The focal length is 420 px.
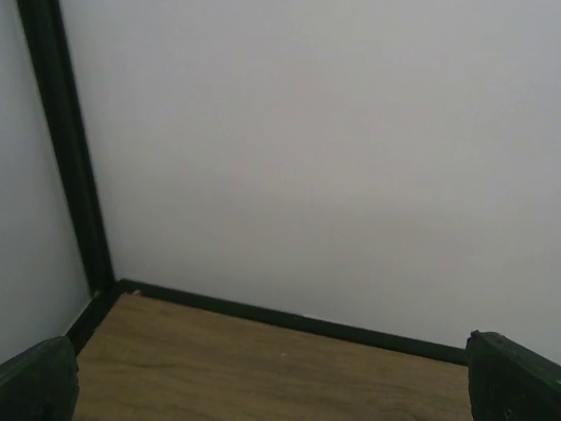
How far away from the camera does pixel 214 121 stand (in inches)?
17.29

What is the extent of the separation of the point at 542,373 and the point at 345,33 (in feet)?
1.141

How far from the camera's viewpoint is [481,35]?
0.346 m

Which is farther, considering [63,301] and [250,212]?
[63,301]

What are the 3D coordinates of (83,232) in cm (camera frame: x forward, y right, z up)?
(54.2, -26.2, -3.0)

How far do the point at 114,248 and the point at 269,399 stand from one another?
0.302m

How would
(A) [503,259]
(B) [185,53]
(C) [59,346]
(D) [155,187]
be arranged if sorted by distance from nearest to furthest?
(C) [59,346] → (B) [185,53] → (A) [503,259] → (D) [155,187]

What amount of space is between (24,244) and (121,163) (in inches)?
5.52

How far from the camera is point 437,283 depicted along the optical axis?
49.9 cm

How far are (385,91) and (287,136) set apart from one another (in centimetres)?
10.6

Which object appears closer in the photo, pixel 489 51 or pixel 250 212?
pixel 489 51

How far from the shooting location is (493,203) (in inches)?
16.83

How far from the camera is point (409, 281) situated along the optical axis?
0.506 metres

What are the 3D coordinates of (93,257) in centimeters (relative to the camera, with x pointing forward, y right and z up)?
(56.6, -25.9, -6.5)

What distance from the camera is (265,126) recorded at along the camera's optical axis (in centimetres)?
43.0

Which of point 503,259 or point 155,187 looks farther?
point 155,187

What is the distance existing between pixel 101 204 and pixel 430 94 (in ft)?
1.370

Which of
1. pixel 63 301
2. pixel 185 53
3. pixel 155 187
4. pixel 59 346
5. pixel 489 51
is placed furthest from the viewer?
pixel 63 301

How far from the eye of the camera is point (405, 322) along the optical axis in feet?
1.788

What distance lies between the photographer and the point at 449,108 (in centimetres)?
38.4

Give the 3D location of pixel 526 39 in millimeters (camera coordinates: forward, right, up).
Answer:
(341, 201, 139)

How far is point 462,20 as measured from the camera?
1.122ft

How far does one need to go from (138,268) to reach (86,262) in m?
0.071
